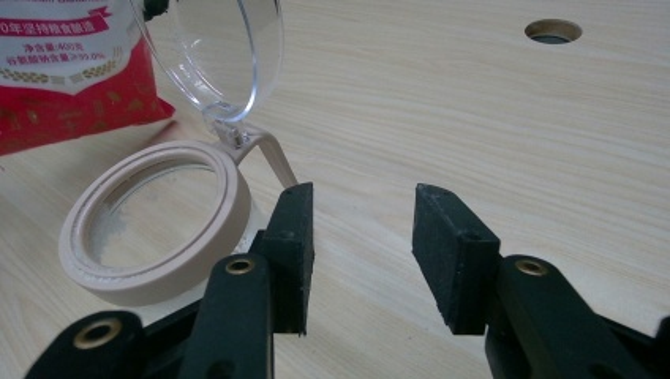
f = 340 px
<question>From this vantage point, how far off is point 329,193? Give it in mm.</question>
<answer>255 millimetres</answer>
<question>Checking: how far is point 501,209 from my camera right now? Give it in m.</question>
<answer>0.223 metres</answer>
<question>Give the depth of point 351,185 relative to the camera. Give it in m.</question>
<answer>0.256 metres</answer>
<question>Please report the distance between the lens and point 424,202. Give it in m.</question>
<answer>0.094 metres</answer>
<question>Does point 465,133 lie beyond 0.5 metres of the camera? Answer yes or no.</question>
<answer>no</answer>
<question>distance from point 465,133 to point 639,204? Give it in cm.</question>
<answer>11.7 centimetres</answer>
